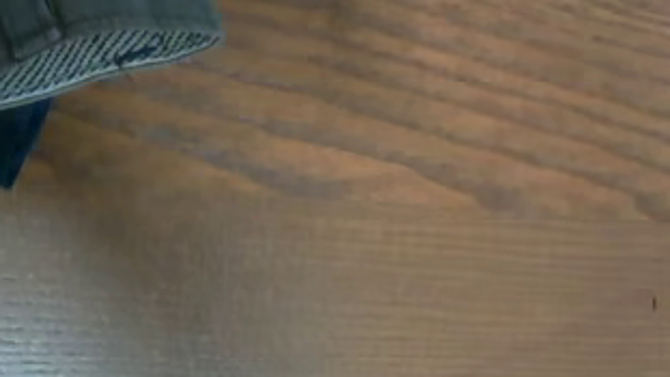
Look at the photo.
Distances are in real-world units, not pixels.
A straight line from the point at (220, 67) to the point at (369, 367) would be 12.6 cm long.
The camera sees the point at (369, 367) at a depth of 26.9 cm.
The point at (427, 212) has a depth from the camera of 27.9 cm.
